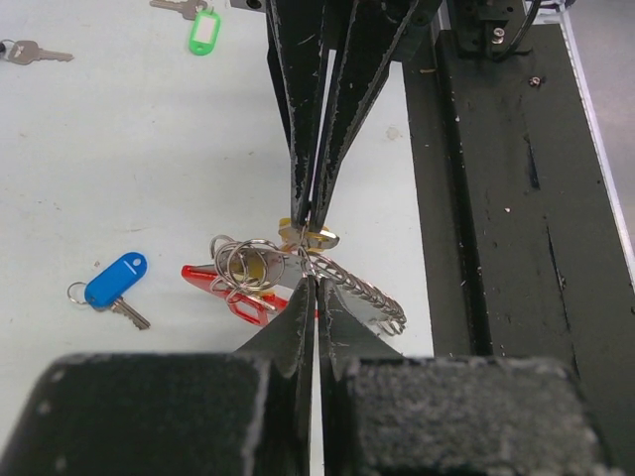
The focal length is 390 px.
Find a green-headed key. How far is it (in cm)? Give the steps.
Location: (203, 30)
Opposite edges: (192, 29), (217, 35)
Size in pixels = sqrt((217 - 192)^2 + (35 - 29)^2) = 26 px
Real size: about 2.3 cm
Distance from the camera = focal length * real size / size in pixels = 390 * 2.3 / 26 = 34.5 cm
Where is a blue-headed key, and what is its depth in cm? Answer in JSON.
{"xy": [115, 281], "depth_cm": 27.9}
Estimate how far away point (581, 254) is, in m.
0.30
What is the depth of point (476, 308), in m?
0.29
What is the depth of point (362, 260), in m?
0.30
